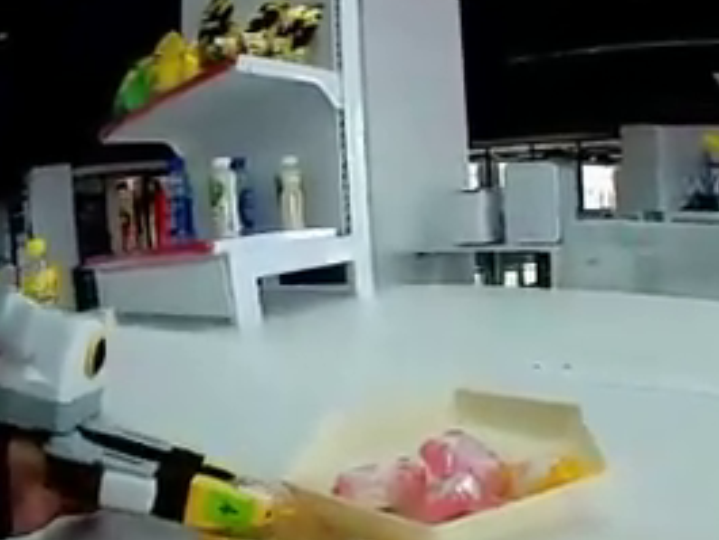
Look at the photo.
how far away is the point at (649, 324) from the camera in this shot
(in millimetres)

808 millimetres

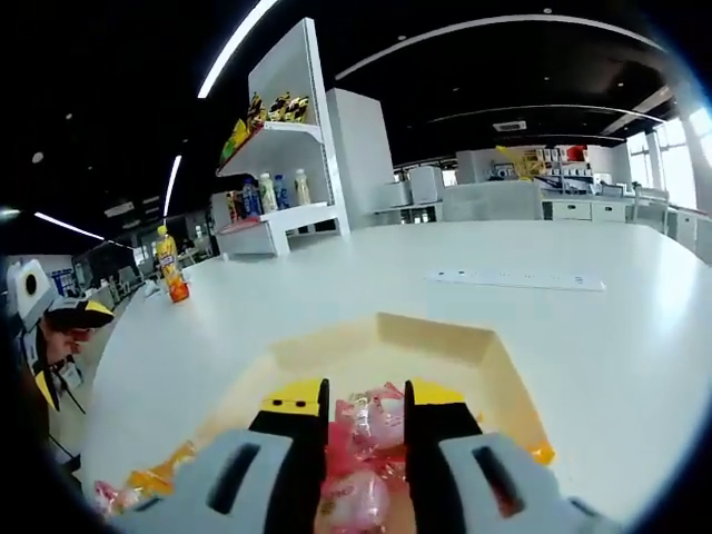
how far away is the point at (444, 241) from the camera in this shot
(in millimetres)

604 millimetres

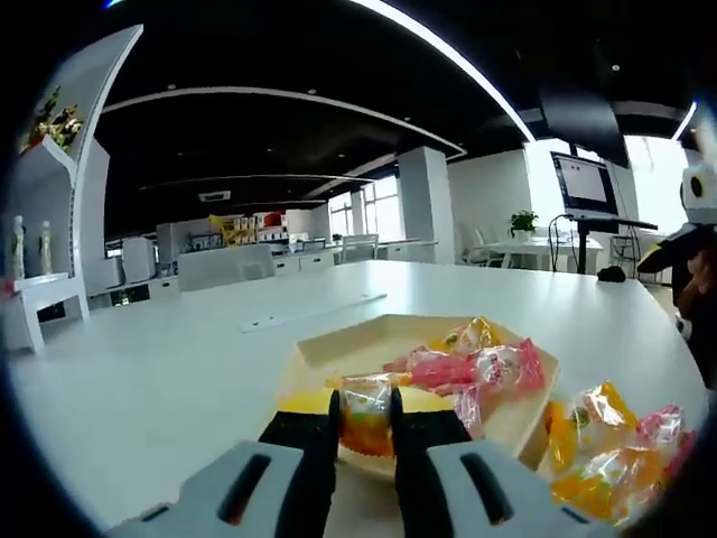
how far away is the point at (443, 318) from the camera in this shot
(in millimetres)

242 millimetres

